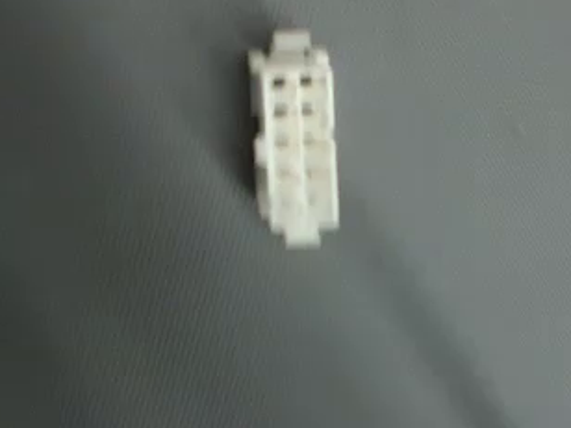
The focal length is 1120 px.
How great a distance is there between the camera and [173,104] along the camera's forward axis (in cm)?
18.3

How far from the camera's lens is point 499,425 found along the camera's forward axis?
199 mm

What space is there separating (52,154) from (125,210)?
0.014 m

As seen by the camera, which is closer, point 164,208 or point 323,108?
point 323,108

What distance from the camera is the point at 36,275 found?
186mm

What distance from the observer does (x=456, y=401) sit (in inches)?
7.76

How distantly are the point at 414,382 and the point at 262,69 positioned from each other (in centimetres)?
6.3

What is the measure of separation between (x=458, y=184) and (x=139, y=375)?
0.205 ft

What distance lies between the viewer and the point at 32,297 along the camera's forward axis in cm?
18.6

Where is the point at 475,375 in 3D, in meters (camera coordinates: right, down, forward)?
(0.034, 0.029, 0.197)

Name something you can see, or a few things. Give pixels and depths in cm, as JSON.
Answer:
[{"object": "white terminal", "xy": [291, 138], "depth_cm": 16.6}]

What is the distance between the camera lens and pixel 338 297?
0.191 m

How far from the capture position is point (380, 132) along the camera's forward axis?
0.187 metres

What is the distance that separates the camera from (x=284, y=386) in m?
0.193

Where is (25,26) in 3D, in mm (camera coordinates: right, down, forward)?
(-39, -28, 179)

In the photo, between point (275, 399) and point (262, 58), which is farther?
point (275, 399)

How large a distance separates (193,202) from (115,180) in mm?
13
